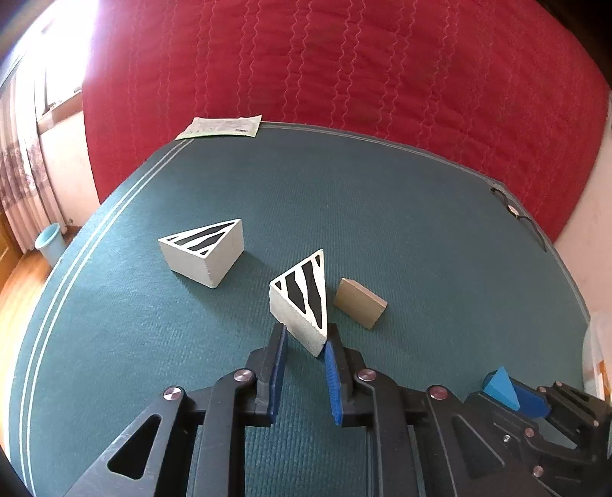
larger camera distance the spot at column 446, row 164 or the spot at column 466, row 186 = The spot at column 446, row 164
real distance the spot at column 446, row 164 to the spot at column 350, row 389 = 19.9in
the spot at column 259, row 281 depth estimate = 6.2in
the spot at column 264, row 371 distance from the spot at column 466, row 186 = 17.7in
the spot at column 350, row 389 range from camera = 2.9in
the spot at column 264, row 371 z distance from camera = 3.2in
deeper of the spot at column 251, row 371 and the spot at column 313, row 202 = The spot at column 313, row 202
